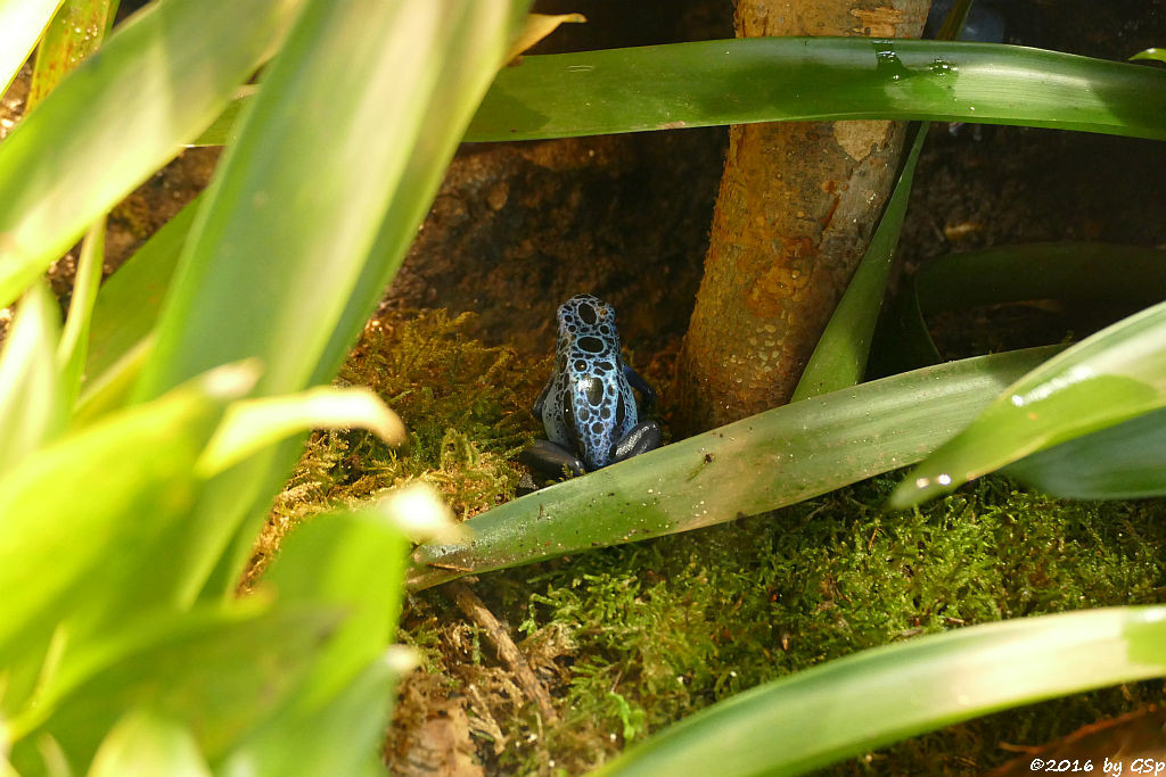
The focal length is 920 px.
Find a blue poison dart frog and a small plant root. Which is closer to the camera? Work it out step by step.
Blue poison dart frog: at (589, 396), depth ≈ 24.3 cm
Small plant root: at (503, 647), depth ≈ 18.6 cm
Depths: 18.6 < 24.3
Closer: small plant root
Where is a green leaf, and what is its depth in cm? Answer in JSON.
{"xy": [731, 470], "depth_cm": 18.6}
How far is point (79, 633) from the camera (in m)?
0.105
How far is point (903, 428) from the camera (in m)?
0.180
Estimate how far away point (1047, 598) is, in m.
0.191
